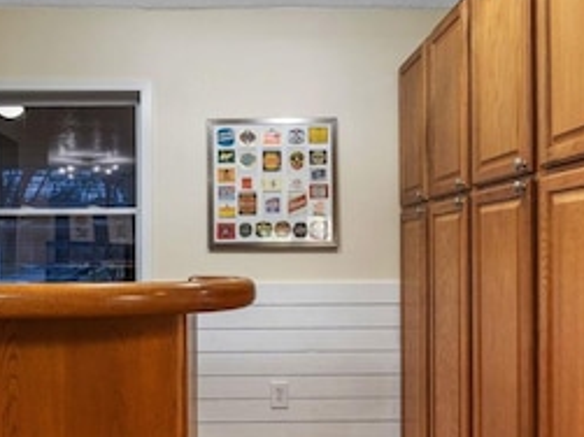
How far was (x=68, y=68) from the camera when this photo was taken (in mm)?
3289

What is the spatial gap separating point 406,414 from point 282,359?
609 millimetres

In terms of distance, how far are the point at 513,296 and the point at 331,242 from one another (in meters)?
1.35

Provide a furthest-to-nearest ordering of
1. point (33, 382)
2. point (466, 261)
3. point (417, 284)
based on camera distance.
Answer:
point (417, 284) > point (466, 261) > point (33, 382)

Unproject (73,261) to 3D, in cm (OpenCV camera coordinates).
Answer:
(-108, 21, 339)

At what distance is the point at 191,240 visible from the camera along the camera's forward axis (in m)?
3.31

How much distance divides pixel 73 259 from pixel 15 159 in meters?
0.56

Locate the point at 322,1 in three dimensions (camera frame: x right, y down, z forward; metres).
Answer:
(0.13, -0.98, 3.26)

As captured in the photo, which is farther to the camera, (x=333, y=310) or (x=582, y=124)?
(x=333, y=310)

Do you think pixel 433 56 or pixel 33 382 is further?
pixel 433 56

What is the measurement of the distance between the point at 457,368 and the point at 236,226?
126cm

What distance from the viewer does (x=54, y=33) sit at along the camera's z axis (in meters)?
3.29

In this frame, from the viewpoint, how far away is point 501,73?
2.15m

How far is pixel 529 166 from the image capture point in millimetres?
1963

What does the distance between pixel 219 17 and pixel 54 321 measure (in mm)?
2103

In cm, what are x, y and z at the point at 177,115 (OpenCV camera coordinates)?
(-54, -48, 332)

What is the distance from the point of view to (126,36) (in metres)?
3.31

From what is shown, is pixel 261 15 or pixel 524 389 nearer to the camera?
pixel 524 389

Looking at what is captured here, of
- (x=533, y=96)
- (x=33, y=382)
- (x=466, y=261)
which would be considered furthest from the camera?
(x=466, y=261)

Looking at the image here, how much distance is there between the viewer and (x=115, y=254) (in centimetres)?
339

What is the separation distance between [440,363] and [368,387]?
0.67 m

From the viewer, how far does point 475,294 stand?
7.69 feet

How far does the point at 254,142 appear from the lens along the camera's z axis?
3.33 meters
